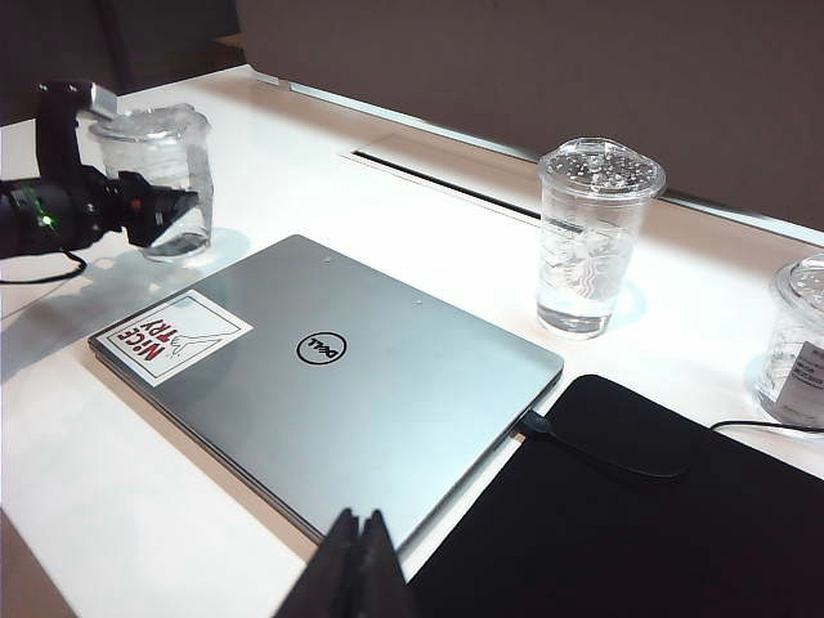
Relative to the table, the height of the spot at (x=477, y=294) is 0.000 m.
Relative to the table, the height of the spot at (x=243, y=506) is 0.000 m.
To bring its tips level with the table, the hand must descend 0.240 m.
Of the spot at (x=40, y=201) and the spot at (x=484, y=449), the spot at (x=40, y=201) is higher.
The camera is 0.327 m above the table.
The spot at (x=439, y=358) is 0.018 m above the table.
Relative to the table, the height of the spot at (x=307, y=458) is 0.016 m.
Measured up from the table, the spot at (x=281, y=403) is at 0.017 m.
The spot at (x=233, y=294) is 0.019 m above the table.
